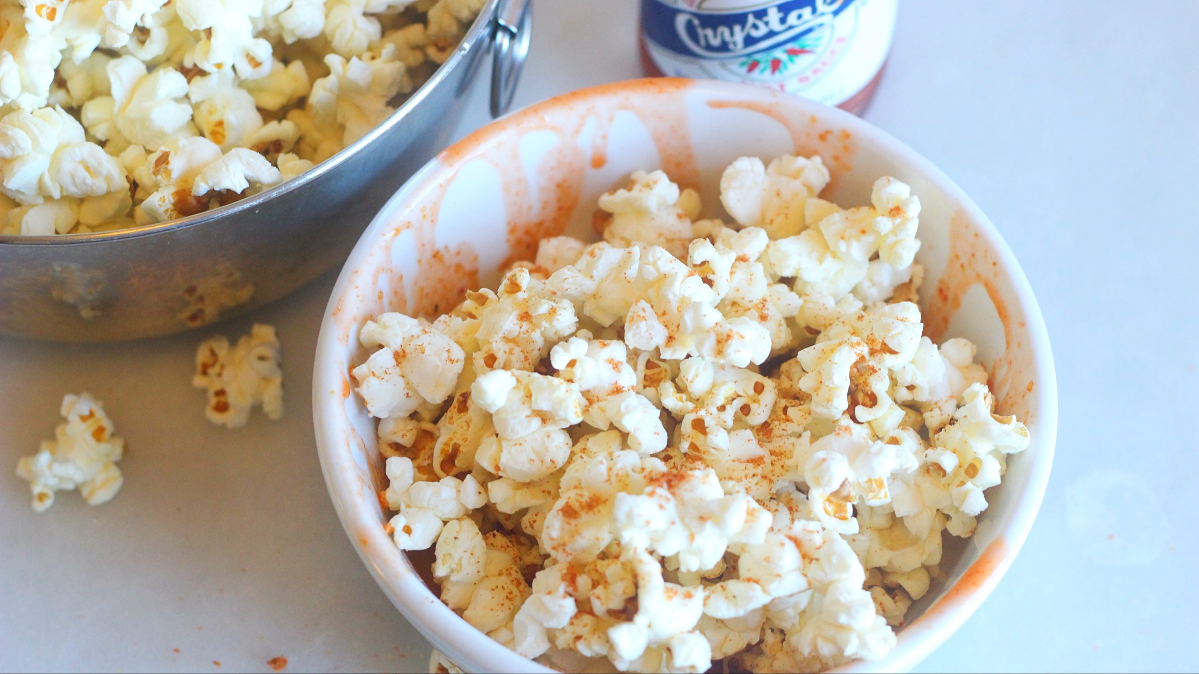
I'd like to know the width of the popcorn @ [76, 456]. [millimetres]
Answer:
29 millimetres
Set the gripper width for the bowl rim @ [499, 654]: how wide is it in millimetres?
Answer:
145 millimetres
